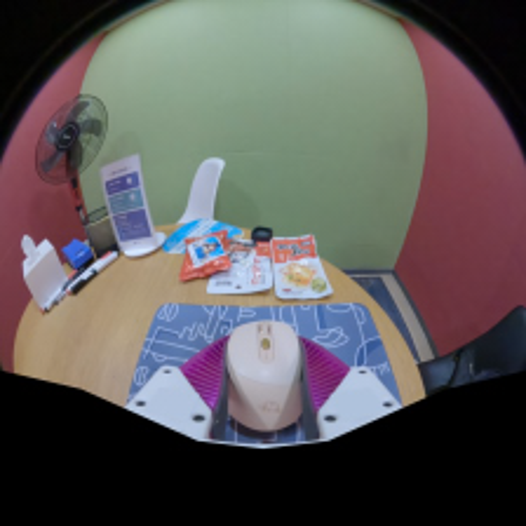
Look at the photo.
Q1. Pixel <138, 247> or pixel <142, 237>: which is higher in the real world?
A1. pixel <142, 237>

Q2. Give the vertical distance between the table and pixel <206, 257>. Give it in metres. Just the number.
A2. 0.028

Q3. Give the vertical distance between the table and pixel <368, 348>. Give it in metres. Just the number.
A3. 0.000

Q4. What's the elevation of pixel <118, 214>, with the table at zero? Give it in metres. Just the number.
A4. 0.095

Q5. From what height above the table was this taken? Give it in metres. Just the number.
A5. 0.213

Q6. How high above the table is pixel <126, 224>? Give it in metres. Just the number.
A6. 0.071

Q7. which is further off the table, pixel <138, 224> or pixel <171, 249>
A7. pixel <138, 224>

